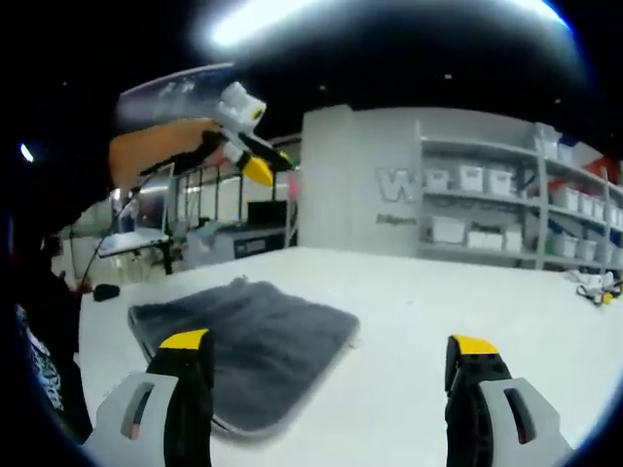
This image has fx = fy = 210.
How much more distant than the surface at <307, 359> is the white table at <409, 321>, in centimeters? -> 11.8
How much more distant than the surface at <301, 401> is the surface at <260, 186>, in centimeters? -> 389.1
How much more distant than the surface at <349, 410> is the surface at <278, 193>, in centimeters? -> 371.6
